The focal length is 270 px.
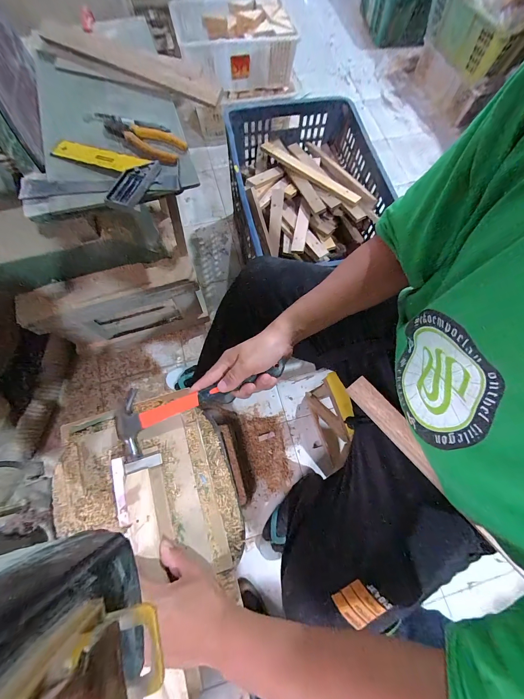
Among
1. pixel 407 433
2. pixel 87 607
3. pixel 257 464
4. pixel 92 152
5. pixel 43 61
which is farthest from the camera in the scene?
pixel 257 464

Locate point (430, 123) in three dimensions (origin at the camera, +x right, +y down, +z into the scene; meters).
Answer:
(0.868, -1.165, 1.386)

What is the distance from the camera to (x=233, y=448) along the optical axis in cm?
85.3

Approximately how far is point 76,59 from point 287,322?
27.45 inches

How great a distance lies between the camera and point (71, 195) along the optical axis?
43.6cm

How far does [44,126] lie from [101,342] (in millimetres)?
569

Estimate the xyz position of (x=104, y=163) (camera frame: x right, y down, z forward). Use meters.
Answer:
(-0.269, -0.318, 0.458)

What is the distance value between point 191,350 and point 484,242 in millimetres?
897

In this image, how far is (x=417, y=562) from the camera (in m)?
0.361

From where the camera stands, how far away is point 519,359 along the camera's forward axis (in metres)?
0.204

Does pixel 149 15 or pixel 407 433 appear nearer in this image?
pixel 407 433

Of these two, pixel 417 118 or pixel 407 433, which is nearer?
pixel 407 433

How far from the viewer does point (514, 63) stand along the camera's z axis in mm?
1167

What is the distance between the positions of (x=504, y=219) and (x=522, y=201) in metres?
0.016

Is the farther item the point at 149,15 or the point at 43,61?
the point at 149,15

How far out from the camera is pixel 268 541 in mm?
798

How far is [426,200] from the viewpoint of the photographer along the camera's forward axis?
11.90 inches

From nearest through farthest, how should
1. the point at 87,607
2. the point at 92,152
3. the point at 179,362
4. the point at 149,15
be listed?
1. the point at 87,607
2. the point at 92,152
3. the point at 179,362
4. the point at 149,15

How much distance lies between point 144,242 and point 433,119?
1676mm

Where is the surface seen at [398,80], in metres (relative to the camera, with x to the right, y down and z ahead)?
(0.748, -1.473, 1.468)

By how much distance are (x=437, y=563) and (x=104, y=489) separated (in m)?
0.477

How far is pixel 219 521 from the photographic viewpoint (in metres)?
0.403

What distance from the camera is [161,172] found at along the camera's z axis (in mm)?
443
